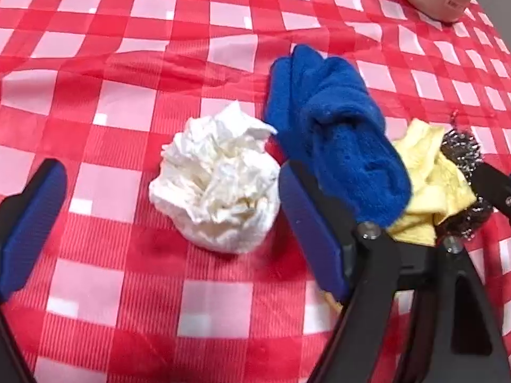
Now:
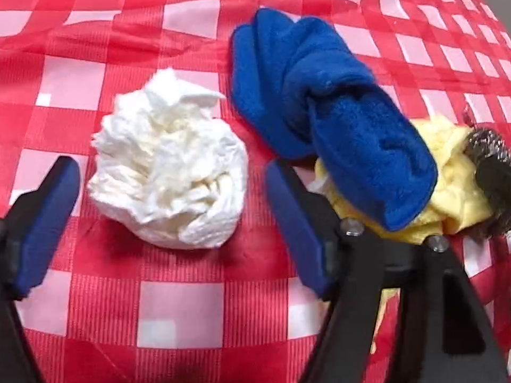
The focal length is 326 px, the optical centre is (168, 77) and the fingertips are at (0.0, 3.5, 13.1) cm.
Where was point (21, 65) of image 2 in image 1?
[79, 86]
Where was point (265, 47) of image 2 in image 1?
[296, 82]
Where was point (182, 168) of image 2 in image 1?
[233, 186]
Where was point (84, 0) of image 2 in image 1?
[134, 28]
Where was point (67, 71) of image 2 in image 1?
[122, 95]
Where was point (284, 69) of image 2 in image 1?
[304, 101]
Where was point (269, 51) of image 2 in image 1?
[298, 86]
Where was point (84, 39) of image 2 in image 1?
[139, 67]
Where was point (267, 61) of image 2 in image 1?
[295, 95]
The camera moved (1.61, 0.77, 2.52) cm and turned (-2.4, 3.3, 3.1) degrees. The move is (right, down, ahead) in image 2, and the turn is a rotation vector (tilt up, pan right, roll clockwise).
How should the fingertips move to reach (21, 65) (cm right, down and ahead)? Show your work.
Same point in image 1: (79, 86)
Lens distortion: too large to triangulate
Estimated depth: about 16.9 cm
Right of the camera: about -8.2 cm
Down from the camera: about -0.7 cm
Offset = (right, down, depth) - fingertips = (-8.2, -0.7, 16.9) - (0.0, 3.5, 13.1) = (-8.2, -4.2, 3.8) cm
Would closing now pinch that exact spot? no
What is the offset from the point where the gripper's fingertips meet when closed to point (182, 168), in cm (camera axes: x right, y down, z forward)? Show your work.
Same point in image 1: (233, 186)
Lens distortion: too large to triangulate
Estimated depth: about 10.4 cm
Right of the camera = (x - centre x) * depth / focal length = (182 - 168) * 10.4 / 326 = 0.4 cm
Down from the camera = (y - centre y) * depth / focal length = (168 - 77) * 10.4 / 326 = 2.9 cm
Offset = (right, down, depth) - fingertips = (0.4, 2.9, 10.4) - (0.0, 3.5, 13.1) = (0.4, -0.6, -2.7) cm
Would closing now pinch that exact spot? maybe
